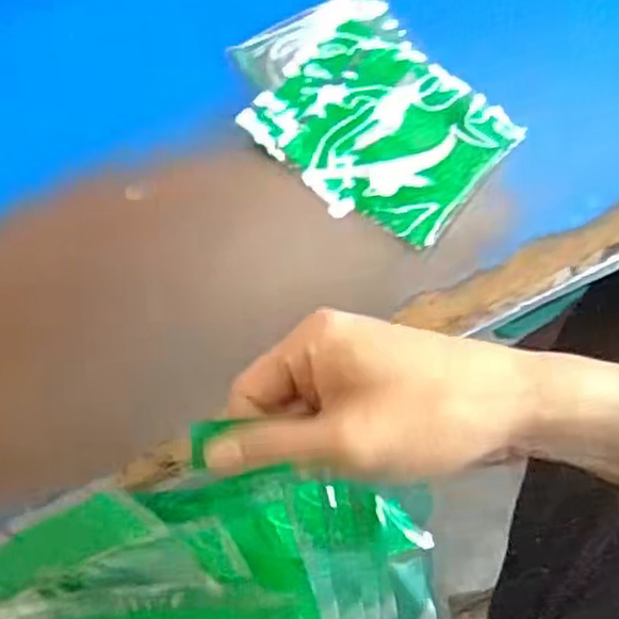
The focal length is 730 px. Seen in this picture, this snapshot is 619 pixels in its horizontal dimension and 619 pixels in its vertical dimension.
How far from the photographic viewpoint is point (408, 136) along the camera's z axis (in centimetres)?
44.9

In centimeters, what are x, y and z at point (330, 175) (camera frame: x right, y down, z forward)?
(1.3, -7.9, 43.9)

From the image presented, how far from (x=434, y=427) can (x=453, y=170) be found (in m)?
0.214

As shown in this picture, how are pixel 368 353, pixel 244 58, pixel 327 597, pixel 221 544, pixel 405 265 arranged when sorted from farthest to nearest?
pixel 244 58, pixel 405 265, pixel 368 353, pixel 327 597, pixel 221 544

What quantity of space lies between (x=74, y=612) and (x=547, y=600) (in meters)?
0.371

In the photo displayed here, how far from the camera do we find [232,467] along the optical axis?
29.1 cm

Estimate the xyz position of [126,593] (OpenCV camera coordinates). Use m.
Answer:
(-0.062, 0.096, 0.245)

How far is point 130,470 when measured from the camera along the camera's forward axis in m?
0.381

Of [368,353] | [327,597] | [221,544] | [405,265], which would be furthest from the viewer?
[405,265]

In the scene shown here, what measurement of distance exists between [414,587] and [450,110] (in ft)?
0.956

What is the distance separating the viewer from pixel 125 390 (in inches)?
16.74

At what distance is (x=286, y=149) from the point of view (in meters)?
0.442

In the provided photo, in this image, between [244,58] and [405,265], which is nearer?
[405,265]

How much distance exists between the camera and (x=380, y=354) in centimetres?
28.2

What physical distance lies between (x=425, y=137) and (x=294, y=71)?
0.089 meters

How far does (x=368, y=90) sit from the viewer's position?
459 mm

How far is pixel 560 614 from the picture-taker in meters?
0.494

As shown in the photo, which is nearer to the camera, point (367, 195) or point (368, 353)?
point (368, 353)

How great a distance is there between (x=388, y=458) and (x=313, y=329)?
62mm

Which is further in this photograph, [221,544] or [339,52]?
[339,52]

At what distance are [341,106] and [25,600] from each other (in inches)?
12.78

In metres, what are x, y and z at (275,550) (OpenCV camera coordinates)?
(-0.012, 0.083, 0.247)

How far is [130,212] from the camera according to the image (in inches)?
17.38
